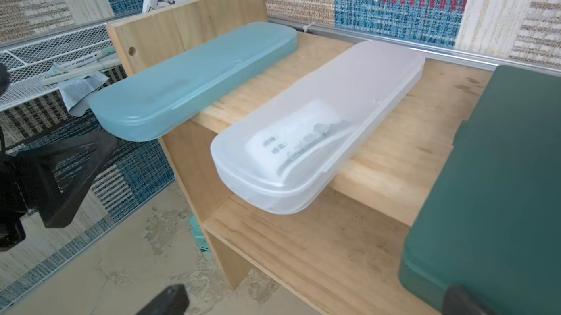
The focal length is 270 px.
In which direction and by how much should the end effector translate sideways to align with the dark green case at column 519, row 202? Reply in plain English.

The lateral shift required before the jaws line up with the dark green case at column 519, row 202 is 9.3 centimeters to the right.

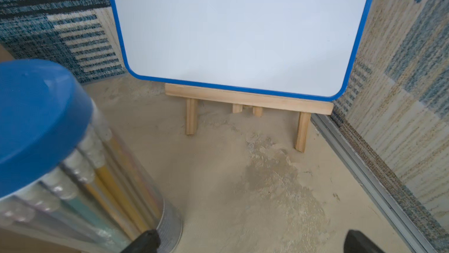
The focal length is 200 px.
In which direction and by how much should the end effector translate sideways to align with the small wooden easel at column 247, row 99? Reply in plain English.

The lateral shift required before the jaws line up with the small wooden easel at column 247, row 99 is 0.7 centimeters to the left.

